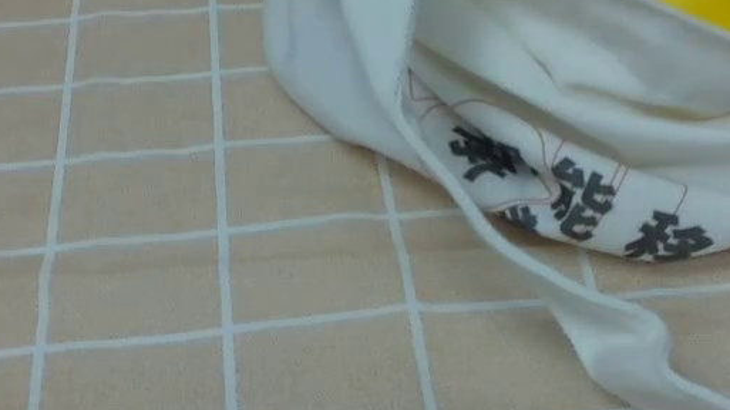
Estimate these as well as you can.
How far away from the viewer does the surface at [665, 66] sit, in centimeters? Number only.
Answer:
31.3
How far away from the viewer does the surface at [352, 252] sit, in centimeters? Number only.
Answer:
34.9
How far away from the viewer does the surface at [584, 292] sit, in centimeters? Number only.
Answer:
29.5
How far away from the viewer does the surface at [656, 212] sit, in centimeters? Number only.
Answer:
33.0
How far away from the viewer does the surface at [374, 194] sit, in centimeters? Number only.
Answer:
36.7
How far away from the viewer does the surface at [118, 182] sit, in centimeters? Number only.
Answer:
37.4
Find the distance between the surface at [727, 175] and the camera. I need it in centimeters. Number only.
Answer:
32.9
